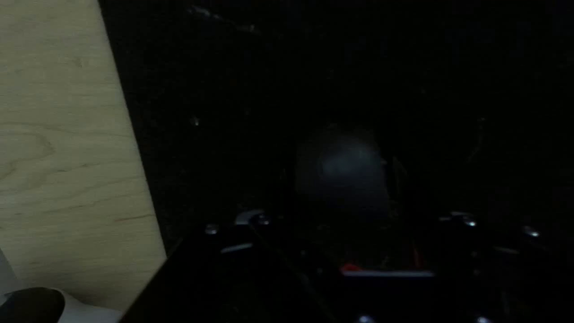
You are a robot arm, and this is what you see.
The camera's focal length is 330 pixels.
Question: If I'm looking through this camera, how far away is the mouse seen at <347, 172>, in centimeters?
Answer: 13.9

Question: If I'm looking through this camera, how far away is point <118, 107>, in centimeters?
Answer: 17.0

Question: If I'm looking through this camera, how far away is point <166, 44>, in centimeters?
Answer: 15.3

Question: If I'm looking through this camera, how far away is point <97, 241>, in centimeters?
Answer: 21.0

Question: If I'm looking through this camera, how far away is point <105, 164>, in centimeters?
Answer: 18.5

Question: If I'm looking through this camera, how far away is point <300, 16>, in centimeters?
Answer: 14.1

